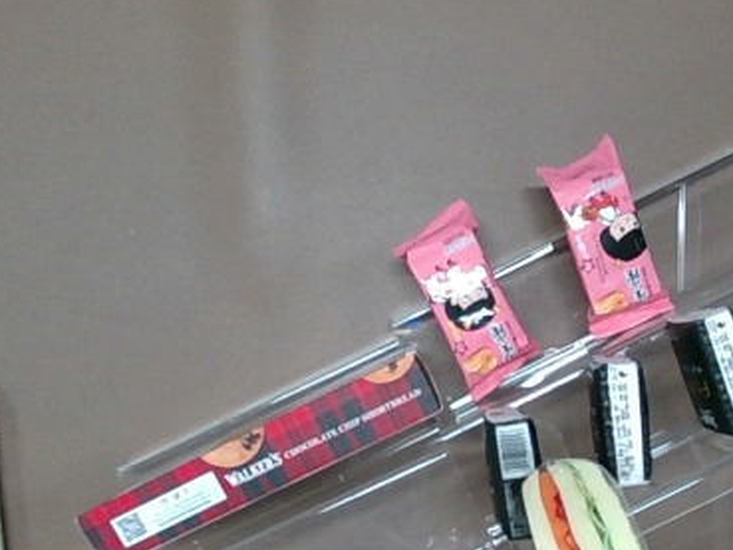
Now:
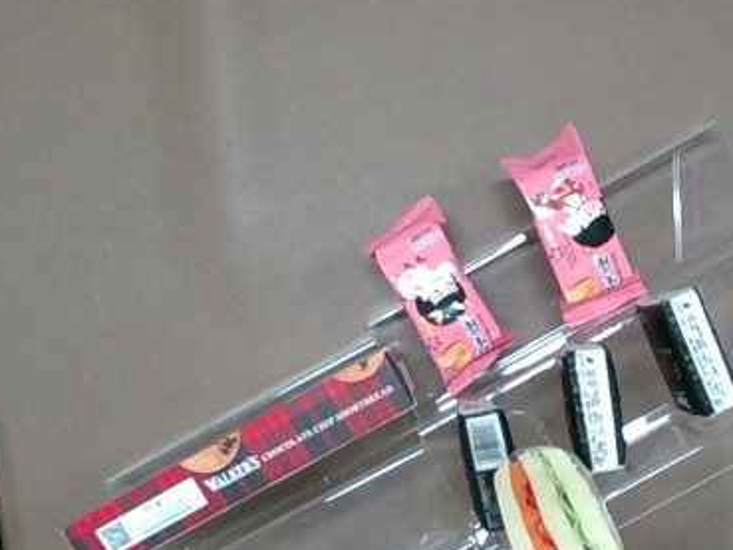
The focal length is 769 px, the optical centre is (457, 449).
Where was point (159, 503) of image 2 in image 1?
[178, 495]
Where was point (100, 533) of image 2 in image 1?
[115, 523]
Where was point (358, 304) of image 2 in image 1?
[382, 304]
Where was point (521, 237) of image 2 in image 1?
[549, 246]
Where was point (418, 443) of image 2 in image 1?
[440, 448]
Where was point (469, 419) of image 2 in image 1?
[499, 427]
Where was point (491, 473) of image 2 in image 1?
[519, 482]
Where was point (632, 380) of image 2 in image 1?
[657, 395]
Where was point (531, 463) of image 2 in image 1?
[561, 474]
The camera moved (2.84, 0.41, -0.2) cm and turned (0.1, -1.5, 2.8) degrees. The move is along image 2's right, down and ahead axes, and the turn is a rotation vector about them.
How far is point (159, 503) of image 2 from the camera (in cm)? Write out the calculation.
In image 1: (178, 495)
Lens distortion: small
With the camera's turn undone = (178, 495) rotated by (-0.1, 1.5, -2.8) degrees = (203, 509)
Shift in x = 203 - 159 = 44 px
Pixels from centre = 203 - 457 = -254 px
Depth = (focal length × move right - pixels from centre × move ahead) / shift = (769 × 2.84 - (-254) × (-0.2)) / 44 = (2183.96 - 50.8) / 44 = 2133.16 / 44 = 48.5 cm
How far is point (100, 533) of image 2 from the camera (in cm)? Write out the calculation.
In image 1: (115, 523)
Lens distortion: small
With the camera's turn undone = (115, 523) rotated by (-0.1, 1.5, -2.8) degrees = (143, 539)
Shift in x = 143 - 100 = 43 px
Pixels from centre = 143 - 457 = -314 px
Depth = (focal length × move right - pixels from centre × move ahead) / shift = (769 × 2.84 - (-314) × (-0.2)) / 43 = (2183.96 - 62.8) / 43 = 2121.16 / 43 = 49.3 cm
